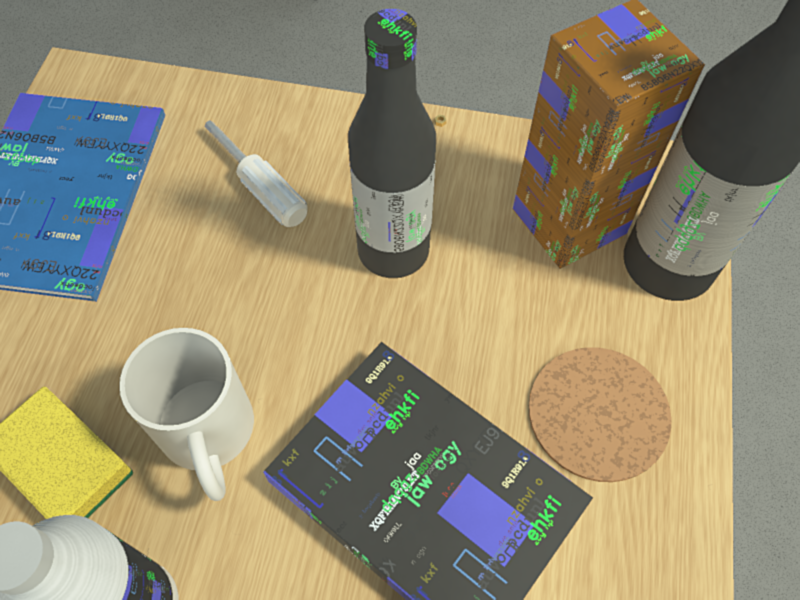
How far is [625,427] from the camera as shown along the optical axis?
0.561 meters

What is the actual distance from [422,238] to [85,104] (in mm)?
348

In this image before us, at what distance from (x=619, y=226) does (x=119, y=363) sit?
407mm

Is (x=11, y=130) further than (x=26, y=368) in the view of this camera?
Yes

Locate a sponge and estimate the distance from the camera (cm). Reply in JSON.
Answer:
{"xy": [58, 458], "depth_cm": 52.8}

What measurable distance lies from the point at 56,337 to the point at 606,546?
43.7 centimetres

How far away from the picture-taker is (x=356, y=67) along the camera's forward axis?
168.5 cm

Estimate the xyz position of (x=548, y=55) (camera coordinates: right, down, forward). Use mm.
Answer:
(97, -159, 504)

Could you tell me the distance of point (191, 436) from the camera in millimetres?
484

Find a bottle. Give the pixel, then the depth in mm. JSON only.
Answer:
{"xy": [392, 152], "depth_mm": 495}

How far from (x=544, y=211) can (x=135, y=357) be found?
32.3 cm

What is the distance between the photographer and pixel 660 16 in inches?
69.35

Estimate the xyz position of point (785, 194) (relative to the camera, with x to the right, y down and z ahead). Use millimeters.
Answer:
(759, -208, 1522)

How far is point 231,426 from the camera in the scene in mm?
517

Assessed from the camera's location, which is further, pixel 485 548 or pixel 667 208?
pixel 667 208

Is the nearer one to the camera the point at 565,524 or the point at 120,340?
the point at 565,524

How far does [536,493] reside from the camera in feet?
1.697

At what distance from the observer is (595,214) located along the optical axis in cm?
57.7

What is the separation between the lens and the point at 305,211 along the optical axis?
640 mm
